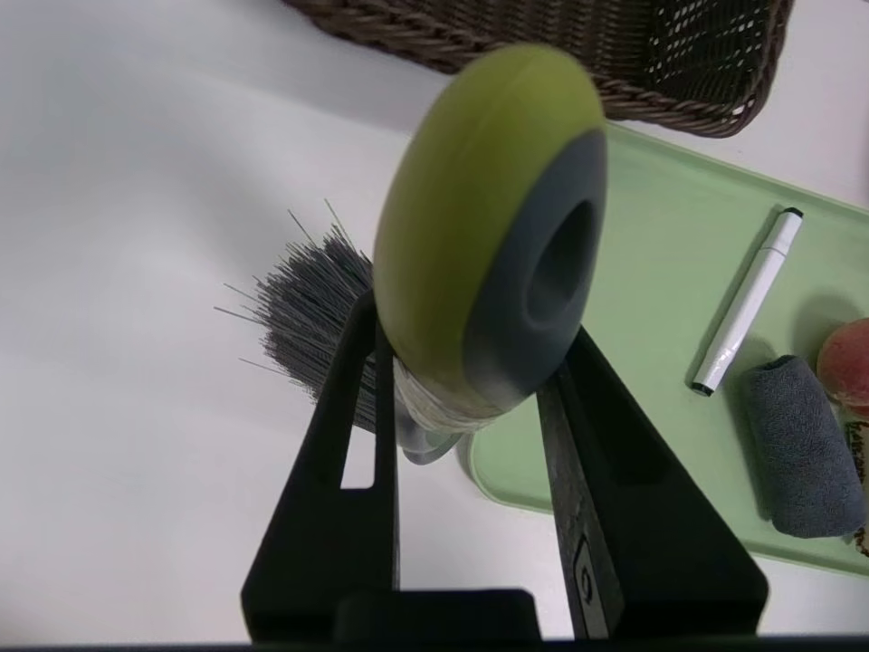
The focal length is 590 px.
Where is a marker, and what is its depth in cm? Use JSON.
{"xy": [773, 252], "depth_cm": 41.8}
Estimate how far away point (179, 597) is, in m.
0.360
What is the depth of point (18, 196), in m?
0.351
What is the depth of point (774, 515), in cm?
41.3
